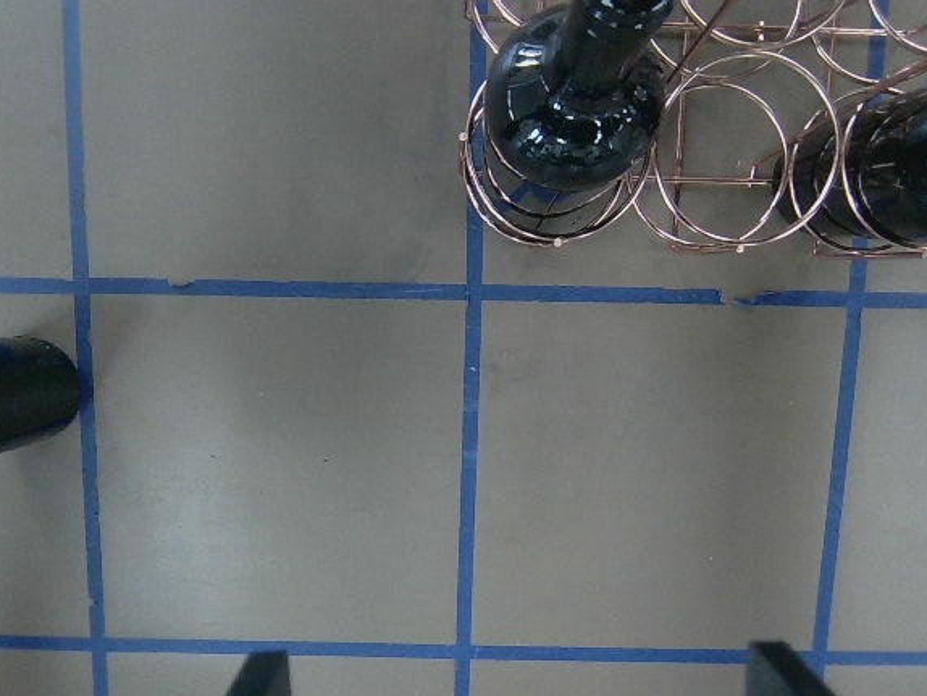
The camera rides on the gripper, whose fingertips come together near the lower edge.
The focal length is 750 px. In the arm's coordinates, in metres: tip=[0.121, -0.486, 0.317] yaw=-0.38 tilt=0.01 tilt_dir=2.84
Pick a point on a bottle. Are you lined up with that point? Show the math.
Bottle: at (574, 81)
Where the gripper would land: (484, 432)
Gap right in the image ≈ 0.028 m
Gap up in the image ≈ 0.153 m
Image right, in the arm's axes = (cos(yaw), sin(yaw)) = (cos(-0.38), sin(-0.38)) = (0.929, -0.371)
Image up, in the arm's axes = (-sin(yaw), cos(yaw)) = (0.371, 0.929)
Move = gap right × image right + gap up × image up = 0.028 × (0.929, -0.371) + 0.153 × (0.371, 0.929) = (0.083, 0.132) m
New position = tip + move = (0.121, -0.486) + (0.083, 0.132) = (0.204, -0.354) m
Distance to move = √(0.083² + 0.132²) = 0.156 m
Lined up (within 0.02 m)? 0.156 ≥ 0.02, so no
